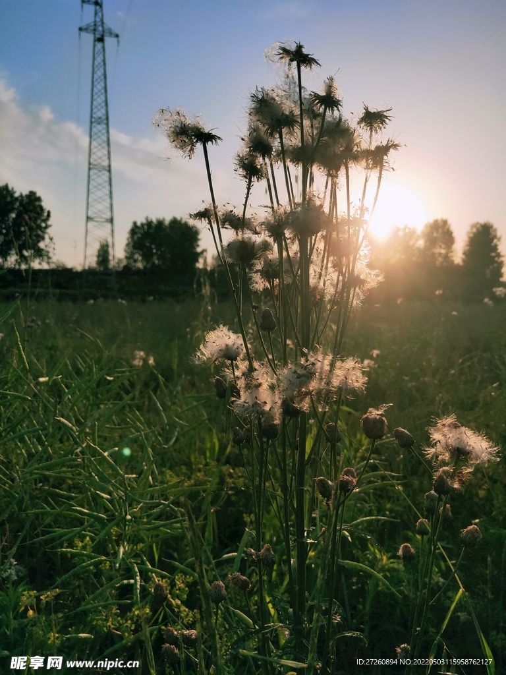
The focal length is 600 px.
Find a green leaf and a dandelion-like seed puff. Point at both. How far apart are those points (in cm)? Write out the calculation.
Green leaf: at (273, 659), depth ≈ 32.2 cm
Dandelion-like seed puff: at (458, 443), depth ≈ 32.7 cm
Difference in the image plane ≈ 15.4 cm
Depth difference = 32.7 - 32.2 = 0.5 cm
Distance = sqrt(difference in the image plane^2 + depth difference^2) = sqrt(15.4^2 + 0.5^2) = 15.4 cm
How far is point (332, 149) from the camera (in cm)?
32.8
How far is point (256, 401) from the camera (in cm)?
32.4
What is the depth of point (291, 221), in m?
0.33
